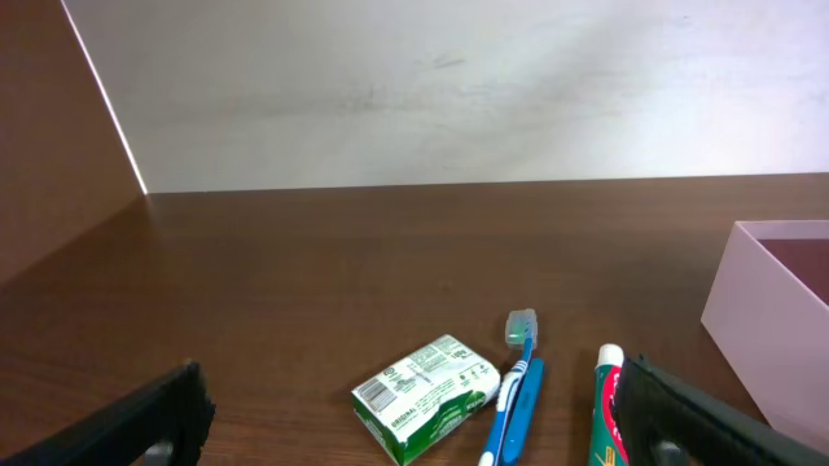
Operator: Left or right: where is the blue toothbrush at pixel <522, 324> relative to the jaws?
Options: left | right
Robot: right
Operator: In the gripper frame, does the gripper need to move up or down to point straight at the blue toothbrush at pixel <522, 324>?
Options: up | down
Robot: down
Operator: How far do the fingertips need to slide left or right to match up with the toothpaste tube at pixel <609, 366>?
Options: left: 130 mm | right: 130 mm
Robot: right: 130 mm
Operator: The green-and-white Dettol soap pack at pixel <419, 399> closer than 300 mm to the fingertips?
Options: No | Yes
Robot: Yes
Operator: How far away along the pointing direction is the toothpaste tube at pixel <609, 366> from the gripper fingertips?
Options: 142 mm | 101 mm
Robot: 142 mm
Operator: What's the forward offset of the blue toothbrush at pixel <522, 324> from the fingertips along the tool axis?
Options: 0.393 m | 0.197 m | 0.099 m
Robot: 0.197 m
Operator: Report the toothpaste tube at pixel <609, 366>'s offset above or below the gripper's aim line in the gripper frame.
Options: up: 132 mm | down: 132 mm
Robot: down: 132 mm
